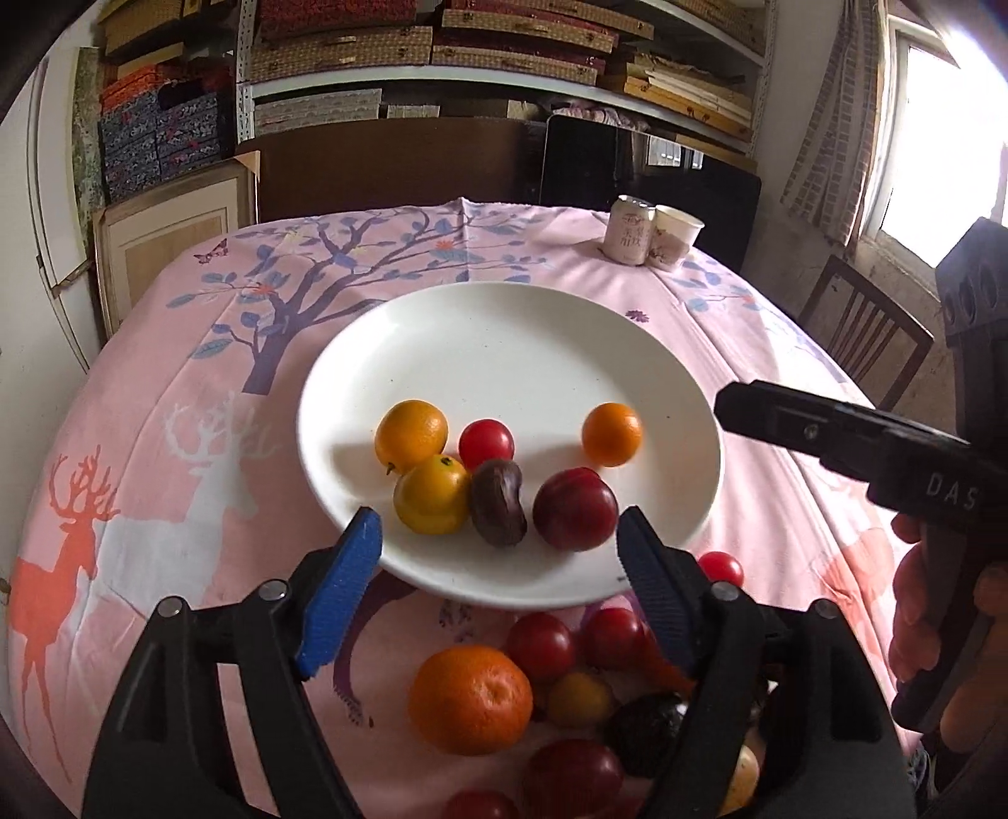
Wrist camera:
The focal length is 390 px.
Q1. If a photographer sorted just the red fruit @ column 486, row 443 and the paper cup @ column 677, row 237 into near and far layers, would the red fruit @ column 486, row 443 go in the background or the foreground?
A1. the foreground

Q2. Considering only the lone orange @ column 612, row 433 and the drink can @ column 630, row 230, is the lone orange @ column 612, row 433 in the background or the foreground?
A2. the foreground

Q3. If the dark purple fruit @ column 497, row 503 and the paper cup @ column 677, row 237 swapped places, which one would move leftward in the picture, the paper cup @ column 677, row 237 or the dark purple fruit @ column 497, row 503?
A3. the paper cup

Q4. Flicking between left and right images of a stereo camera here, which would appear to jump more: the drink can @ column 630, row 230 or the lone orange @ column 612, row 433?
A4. the lone orange

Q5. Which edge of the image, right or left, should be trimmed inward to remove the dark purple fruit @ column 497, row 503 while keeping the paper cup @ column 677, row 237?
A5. left

